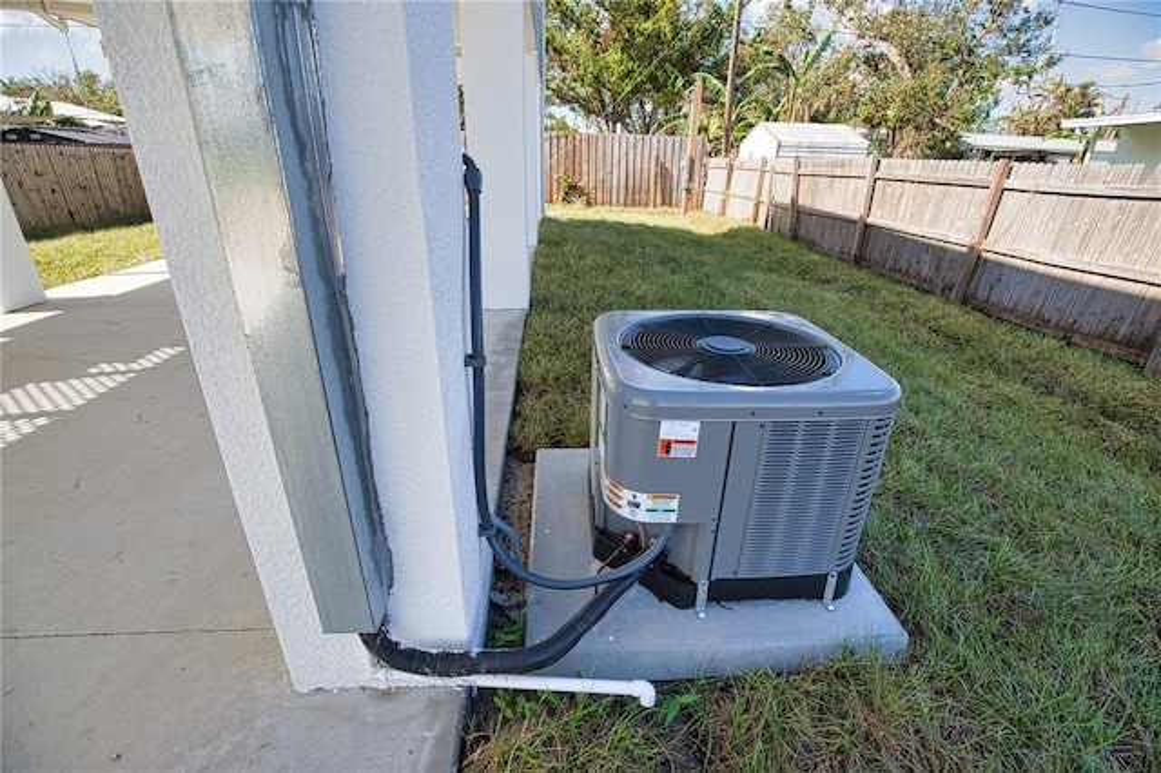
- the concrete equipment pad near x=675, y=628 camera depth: 1.44m
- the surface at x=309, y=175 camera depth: 0.88m
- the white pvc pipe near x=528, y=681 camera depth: 1.31m
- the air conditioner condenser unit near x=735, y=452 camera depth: 1.28m
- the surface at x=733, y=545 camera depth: 1.39m
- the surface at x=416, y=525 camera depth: 1.15m
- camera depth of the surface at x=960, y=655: 1.46m
